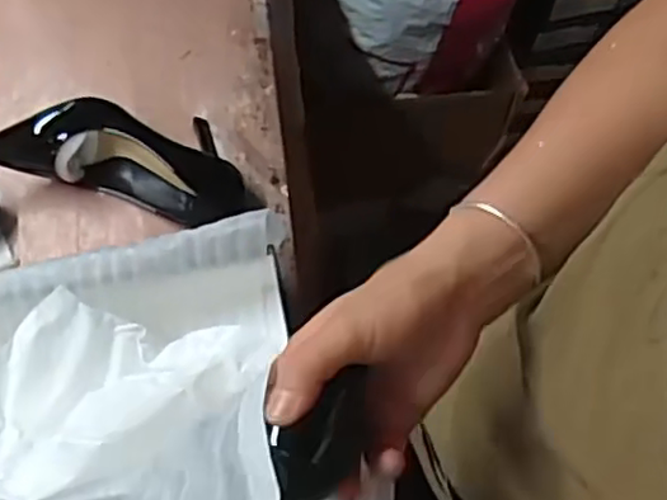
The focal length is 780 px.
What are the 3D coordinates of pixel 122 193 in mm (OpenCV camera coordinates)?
(-199, -50, 746)

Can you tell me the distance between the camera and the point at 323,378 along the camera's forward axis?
34.7 centimetres

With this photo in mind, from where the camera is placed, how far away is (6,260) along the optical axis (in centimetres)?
72.0

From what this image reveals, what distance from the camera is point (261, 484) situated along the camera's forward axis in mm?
339

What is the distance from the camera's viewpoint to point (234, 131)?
30.59 inches

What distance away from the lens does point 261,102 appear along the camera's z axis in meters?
0.788

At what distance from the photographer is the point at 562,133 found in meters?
0.403

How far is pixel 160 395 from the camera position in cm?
57.2

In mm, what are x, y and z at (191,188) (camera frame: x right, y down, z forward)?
(-132, -53, 732)

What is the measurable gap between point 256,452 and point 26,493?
11.53 inches

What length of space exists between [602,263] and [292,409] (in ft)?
0.480

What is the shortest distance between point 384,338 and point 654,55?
19.6 centimetres

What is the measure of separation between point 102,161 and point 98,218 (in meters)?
0.054

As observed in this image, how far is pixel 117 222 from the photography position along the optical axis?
752mm

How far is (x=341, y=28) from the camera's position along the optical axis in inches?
41.25

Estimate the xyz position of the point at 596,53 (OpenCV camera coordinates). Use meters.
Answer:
(0.132, -0.096, 0.416)
